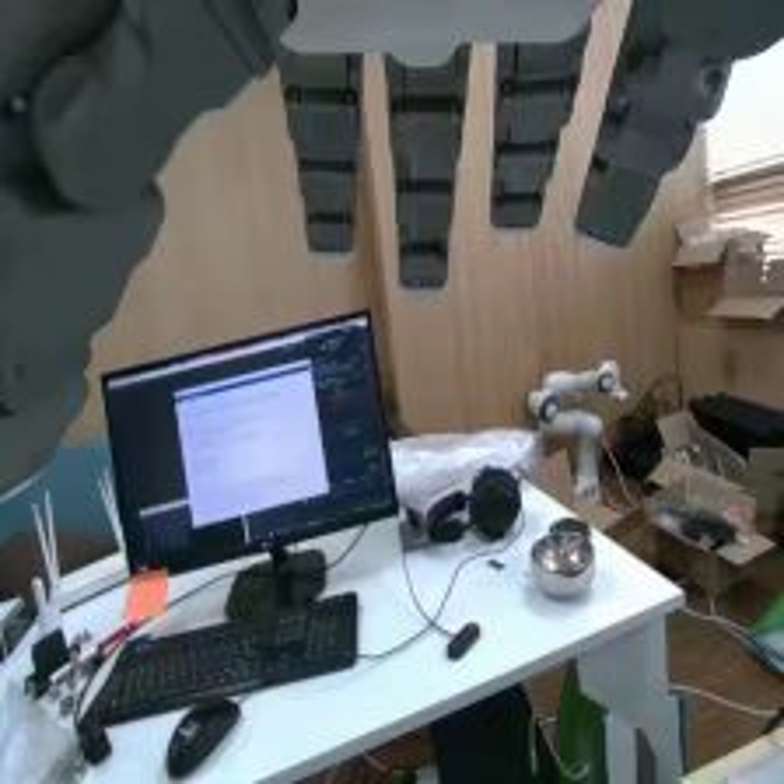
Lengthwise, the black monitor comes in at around 540 mm.
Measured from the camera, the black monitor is 973 mm away.
